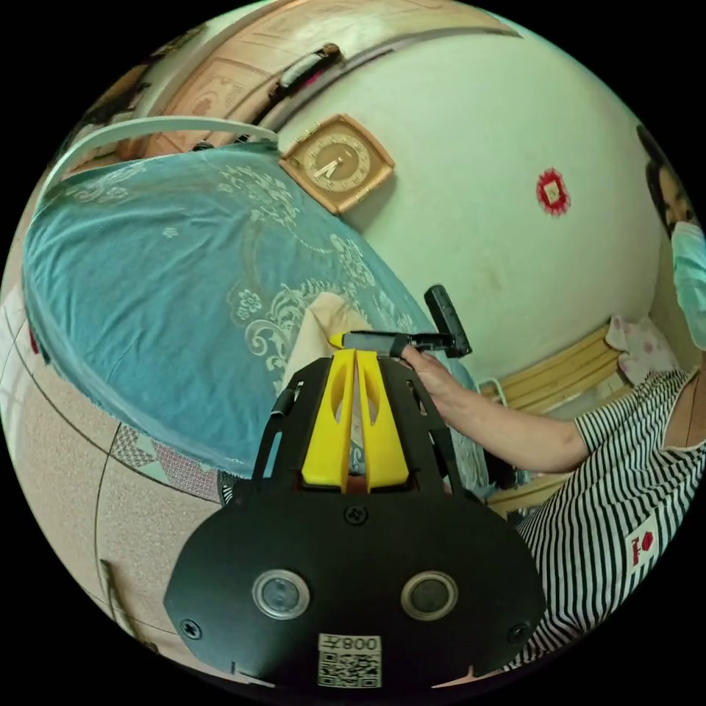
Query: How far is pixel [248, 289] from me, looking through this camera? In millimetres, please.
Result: 441 millimetres
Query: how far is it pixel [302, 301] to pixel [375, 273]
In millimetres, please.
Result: 757 millimetres
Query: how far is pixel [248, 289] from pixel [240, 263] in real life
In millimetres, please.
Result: 86 millimetres
